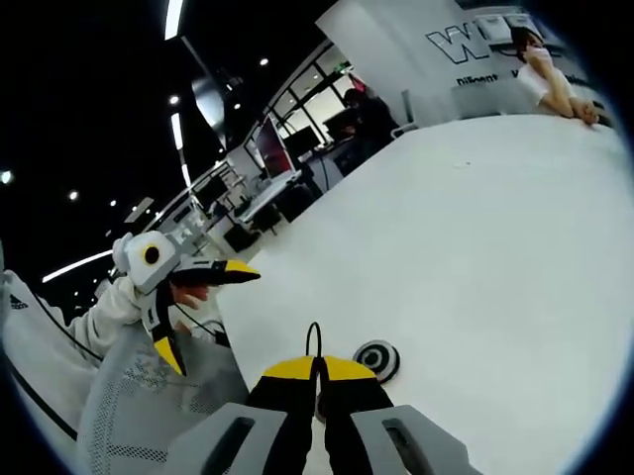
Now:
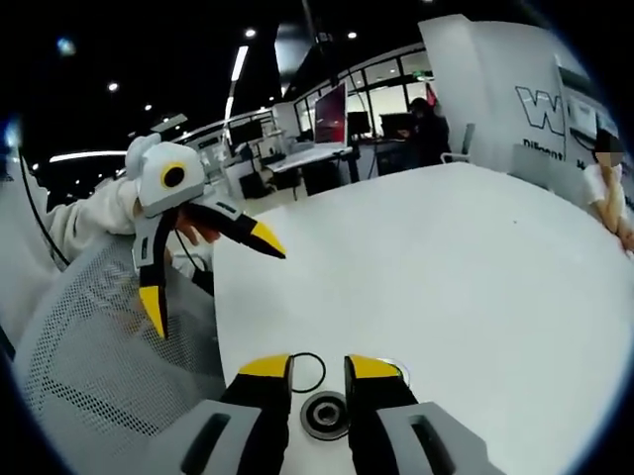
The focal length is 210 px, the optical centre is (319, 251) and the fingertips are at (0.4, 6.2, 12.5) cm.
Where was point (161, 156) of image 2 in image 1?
[136, 245]
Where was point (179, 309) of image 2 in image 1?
[210, 370]
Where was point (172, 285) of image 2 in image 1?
[194, 349]
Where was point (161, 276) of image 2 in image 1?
[169, 330]
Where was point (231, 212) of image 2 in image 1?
[206, 263]
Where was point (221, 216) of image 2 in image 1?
[200, 270]
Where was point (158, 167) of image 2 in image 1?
[137, 253]
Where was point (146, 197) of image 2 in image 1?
[138, 278]
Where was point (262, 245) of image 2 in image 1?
[237, 276]
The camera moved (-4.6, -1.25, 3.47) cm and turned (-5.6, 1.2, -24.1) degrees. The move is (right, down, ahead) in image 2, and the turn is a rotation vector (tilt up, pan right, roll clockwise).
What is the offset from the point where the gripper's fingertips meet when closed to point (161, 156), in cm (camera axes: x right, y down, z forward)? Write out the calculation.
Same point in image 1: (136, 245)
Lens distortion: too large to triangulate
Estimated depth ≈ 14.2 cm
Right of the camera ≈ -14.9 cm
Down from the camera ≈ -9.0 cm
From the fingertips = (right, down, depth) - fingertips = (-14.9, -9.0, 14.2) - (0.4, 6.2, 12.5) = (-15.3, -15.2, 1.7) cm
Between the fingers? no
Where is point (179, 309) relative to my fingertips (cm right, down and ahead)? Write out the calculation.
Same point in image 1: (210, 370)
Lens distortion: too large to triangulate
Estimated depth ≈ 22.2 cm
Right of the camera ≈ -18.1 cm
Down from the camera ≈ 7.5 cm
From the fingertips = (right, down, depth) - fingertips = (-18.1, 7.5, 22.2) - (0.4, 6.2, 12.5) = (-18.5, 1.3, 9.7) cm
Between the fingers? no
